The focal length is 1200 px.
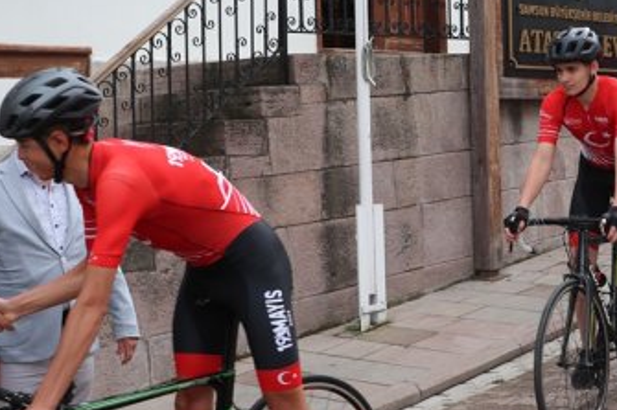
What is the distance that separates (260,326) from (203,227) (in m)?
0.40

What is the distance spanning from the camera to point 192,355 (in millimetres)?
4295

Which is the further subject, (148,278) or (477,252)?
(477,252)

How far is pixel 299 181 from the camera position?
8687 mm

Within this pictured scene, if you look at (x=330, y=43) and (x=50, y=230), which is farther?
(x=330, y=43)

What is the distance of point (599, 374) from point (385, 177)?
3568 millimetres

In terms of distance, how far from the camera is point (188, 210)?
3.98m

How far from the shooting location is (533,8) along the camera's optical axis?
1077cm

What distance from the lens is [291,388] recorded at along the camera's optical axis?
4.20 meters

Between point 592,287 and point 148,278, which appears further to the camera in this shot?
point 148,278

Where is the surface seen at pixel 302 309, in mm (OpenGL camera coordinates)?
(-39, -761, -8691)

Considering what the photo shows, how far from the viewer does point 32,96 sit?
12.3 feet

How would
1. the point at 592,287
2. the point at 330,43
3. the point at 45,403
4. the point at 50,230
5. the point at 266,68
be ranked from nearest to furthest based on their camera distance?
1. the point at 45,403
2. the point at 50,230
3. the point at 592,287
4. the point at 266,68
5. the point at 330,43

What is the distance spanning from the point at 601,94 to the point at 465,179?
3851 millimetres

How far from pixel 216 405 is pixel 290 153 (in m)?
4.47

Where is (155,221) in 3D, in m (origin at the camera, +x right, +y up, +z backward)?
(-0.50, -0.05, -3.98)

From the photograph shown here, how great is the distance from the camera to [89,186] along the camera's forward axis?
3905 millimetres

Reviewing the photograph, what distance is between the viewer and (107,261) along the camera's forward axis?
3.67 meters

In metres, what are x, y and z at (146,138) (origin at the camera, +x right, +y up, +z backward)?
(-1.11, 0.45, -8.26)

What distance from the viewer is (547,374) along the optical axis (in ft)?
19.4

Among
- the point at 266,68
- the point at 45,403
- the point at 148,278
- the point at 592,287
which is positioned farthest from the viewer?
the point at 266,68

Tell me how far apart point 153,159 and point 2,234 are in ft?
3.63

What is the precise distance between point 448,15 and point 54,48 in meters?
3.46
